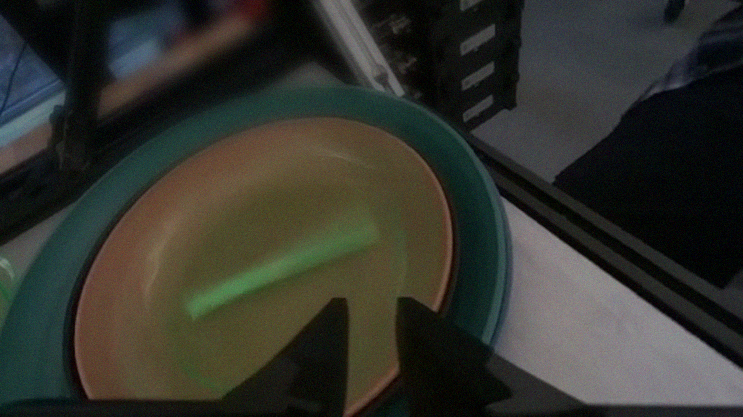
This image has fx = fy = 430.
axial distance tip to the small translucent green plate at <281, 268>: 111 millimeters
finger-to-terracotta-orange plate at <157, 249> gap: 172 millimeters
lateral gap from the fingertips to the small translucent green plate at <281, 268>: left: 37 millimeters
